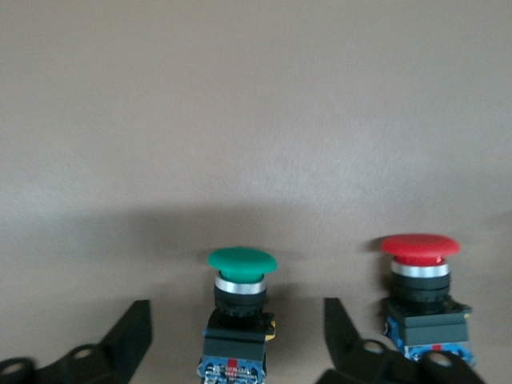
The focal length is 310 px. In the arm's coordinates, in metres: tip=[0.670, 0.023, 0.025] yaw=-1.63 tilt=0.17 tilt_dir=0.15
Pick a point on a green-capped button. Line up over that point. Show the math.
Green-capped button: at (239, 309)
Where the gripper would land: (237, 305)
Offset right in the image: about 0.001 m
Offset up in the image: about -0.001 m
Image right, in the arm's axes = (cos(yaw), sin(yaw)) = (cos(-1.63), sin(-1.63)) = (-0.059, -0.998)
Image up, in the arm's axes = (-sin(yaw), cos(yaw)) = (0.998, -0.059)
Move = offset right * image right + offset up * image up = 0.001 * (-0.059, -0.998) + (-0.001) * (0.998, -0.059) = (-0.001, -0.001) m
Target = tip + move = (0.670, 0.023) + (-0.001, -0.001) = (0.669, 0.022) m
Distance to move = sqrt((-0.001)^2 + (-0.001)^2) = 0.001 m
Lined up before moving (within 0.02 m)? 0.001 < 0.02, so yes
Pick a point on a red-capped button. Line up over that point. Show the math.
Red-capped button: at (420, 288)
Where the gripper would land: (237, 305)
Offset right in the image: about 0.096 m
Offset up in the image: about 0.009 m
Image right, in the arm's axes = (cos(yaw), sin(yaw)) = (cos(-1.63), sin(-1.63)) = (-0.059, -0.998)
Image up, in the arm's axes = (-sin(yaw), cos(yaw)) = (0.998, -0.059)
Move = offset right * image right + offset up * image up = 0.096 * (-0.059, -0.998) + 0.009 * (0.998, -0.059) = (0.003, -0.096) m
Target = tip + move = (0.670, 0.023) + (0.003, -0.096) = (0.673, -0.073) m
Distance to move = sqrt(0.003^2 + (-0.096)^2) = 0.096 m
Lined up before moving (within 0.02 m)? 0.096 >= 0.02, so no
